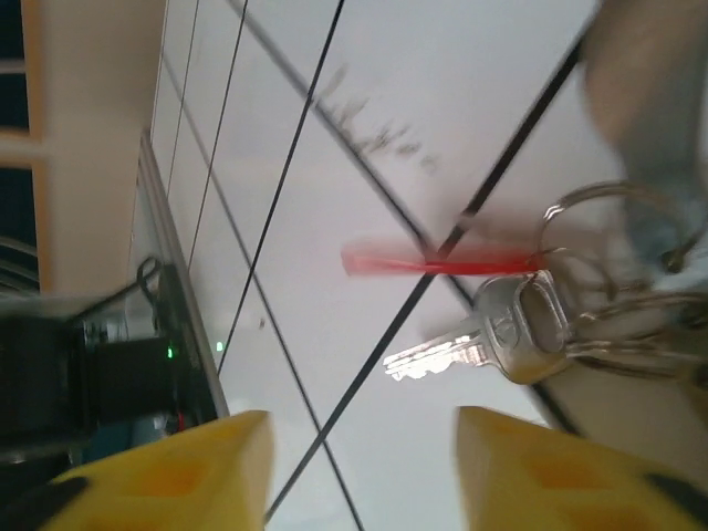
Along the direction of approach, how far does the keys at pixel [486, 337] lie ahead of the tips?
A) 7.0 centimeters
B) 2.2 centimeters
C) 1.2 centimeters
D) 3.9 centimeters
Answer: B
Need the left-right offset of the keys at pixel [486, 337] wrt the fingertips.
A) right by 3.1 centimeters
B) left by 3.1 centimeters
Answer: A
